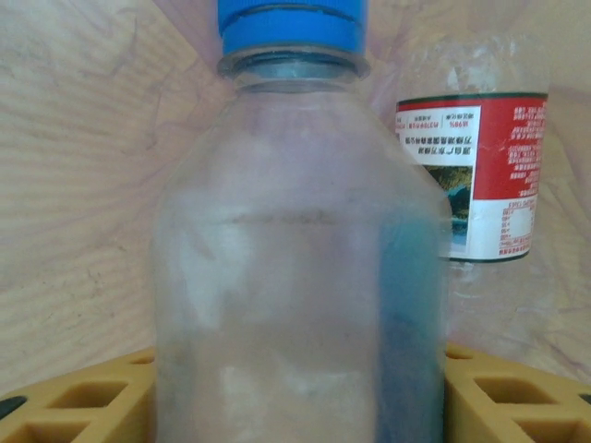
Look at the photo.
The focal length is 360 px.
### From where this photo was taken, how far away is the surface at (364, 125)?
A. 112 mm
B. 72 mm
B. 72 mm

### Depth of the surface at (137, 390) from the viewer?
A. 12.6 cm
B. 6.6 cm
B. 6.6 cm

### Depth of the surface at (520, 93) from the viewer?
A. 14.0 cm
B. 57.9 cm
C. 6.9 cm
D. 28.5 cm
A. 14.0 cm

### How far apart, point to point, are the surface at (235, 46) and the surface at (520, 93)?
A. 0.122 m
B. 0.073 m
A. 0.122 m

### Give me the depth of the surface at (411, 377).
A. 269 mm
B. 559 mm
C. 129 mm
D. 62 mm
D. 62 mm

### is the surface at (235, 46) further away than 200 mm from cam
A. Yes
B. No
B. No

